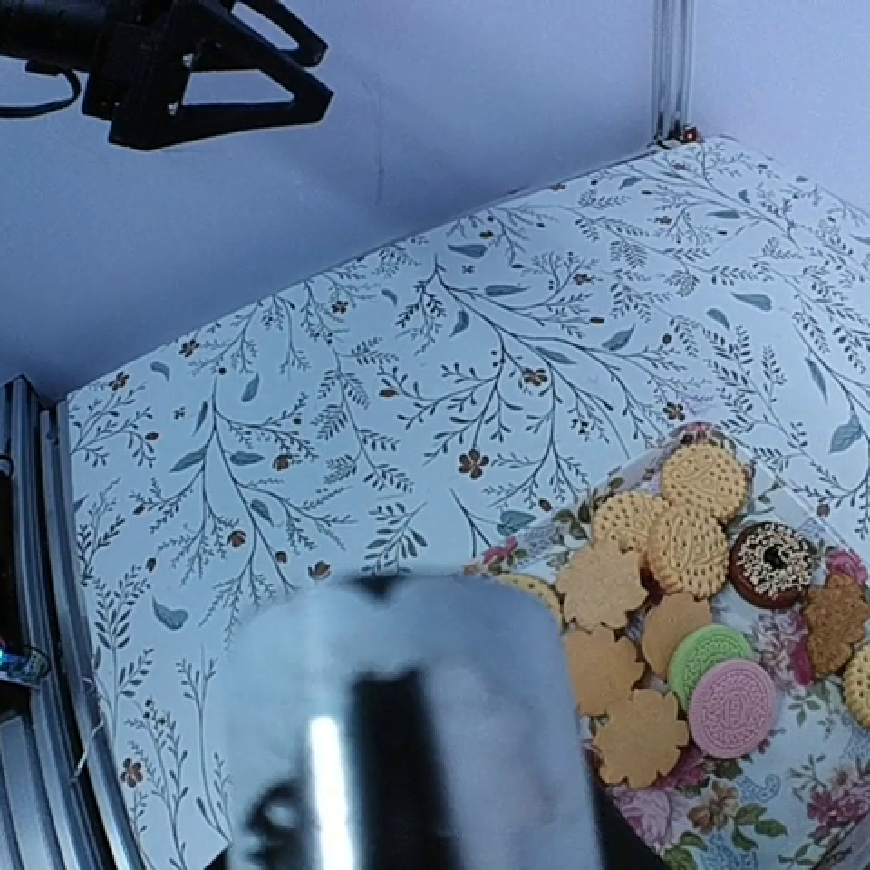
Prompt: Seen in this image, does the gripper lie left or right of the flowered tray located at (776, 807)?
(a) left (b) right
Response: a

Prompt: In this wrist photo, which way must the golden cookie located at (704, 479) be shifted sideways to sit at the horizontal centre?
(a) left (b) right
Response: a

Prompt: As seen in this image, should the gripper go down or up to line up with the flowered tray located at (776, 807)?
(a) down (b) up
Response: a

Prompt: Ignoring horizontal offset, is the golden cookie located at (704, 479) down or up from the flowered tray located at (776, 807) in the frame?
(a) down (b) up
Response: b

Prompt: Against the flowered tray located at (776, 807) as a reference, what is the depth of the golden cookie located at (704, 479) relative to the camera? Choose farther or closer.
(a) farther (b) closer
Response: a

